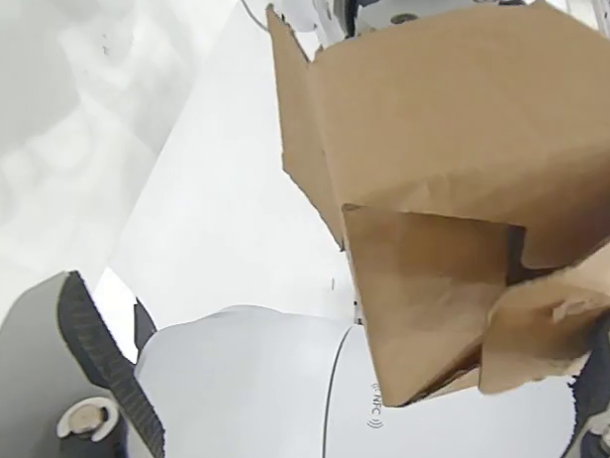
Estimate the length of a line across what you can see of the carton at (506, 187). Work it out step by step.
Real size ≈ 11.0 cm
Edges: (488, 6), (527, 382)
Apparent size = √((527 − 488)² + (382 − 6)²) = 378 px
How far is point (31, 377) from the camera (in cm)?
7.8
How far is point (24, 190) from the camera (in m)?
0.254
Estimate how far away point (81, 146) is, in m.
0.295
